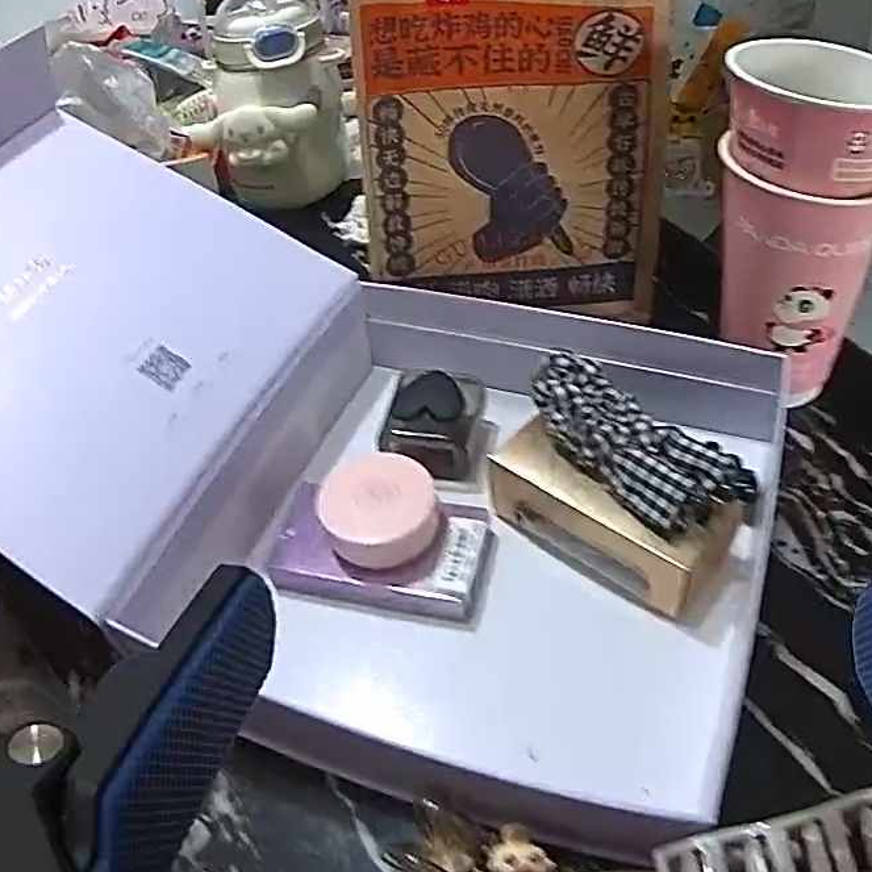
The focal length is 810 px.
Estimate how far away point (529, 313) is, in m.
0.391
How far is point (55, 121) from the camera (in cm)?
38.4
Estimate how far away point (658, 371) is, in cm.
38.6
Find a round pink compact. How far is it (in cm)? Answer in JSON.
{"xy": [380, 517], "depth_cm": 31.3}
